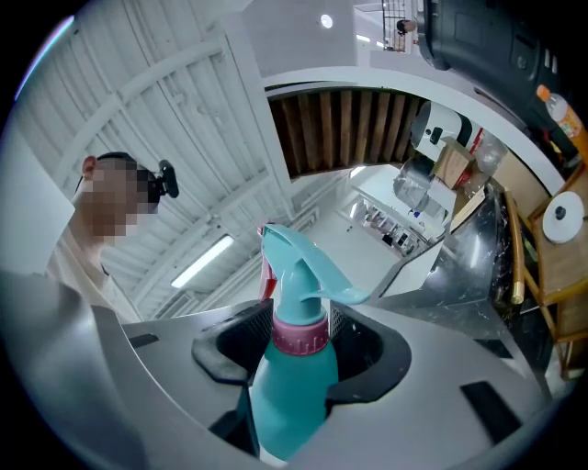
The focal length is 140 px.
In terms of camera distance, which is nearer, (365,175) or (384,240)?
(384,240)

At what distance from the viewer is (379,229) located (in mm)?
2937

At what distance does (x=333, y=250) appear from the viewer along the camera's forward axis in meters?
2.946

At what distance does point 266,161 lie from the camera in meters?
1.651

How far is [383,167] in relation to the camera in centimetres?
384.5

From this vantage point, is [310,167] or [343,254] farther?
[343,254]

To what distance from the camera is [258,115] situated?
46.32 inches

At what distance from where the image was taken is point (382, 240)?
281.4 cm

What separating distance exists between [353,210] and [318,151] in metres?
1.840

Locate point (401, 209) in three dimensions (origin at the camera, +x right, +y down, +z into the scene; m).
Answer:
(2.586, -0.601, 3.044)

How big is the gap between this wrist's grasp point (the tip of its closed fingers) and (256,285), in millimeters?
3105

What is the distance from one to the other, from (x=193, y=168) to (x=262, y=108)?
39.62 inches

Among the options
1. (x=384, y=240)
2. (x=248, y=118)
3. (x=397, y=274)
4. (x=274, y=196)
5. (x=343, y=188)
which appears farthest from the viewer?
(x=343, y=188)

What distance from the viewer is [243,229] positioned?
7.930 ft

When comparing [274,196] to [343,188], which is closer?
[274,196]

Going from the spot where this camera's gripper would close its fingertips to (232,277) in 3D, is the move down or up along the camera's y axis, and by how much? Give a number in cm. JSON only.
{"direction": "down", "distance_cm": 82.3}

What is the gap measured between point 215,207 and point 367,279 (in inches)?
114.66

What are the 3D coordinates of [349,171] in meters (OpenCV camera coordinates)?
(1.224, -1.537, 3.158)

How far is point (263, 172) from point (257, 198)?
0.472 meters

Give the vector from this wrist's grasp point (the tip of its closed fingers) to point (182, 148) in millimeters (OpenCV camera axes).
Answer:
(-1221, -945, 951)

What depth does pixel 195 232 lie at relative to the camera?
1.578m

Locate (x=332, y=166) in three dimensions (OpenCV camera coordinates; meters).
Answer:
(0.538, -1.118, 2.163)

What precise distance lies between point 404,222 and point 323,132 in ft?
7.594

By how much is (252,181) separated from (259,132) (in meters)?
0.710

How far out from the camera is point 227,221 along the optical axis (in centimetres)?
208.7

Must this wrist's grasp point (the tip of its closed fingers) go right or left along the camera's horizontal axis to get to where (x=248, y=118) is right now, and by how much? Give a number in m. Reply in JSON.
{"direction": "left", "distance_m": 0.542}

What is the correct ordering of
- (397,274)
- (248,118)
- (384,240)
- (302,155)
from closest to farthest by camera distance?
(397,274), (248,118), (302,155), (384,240)
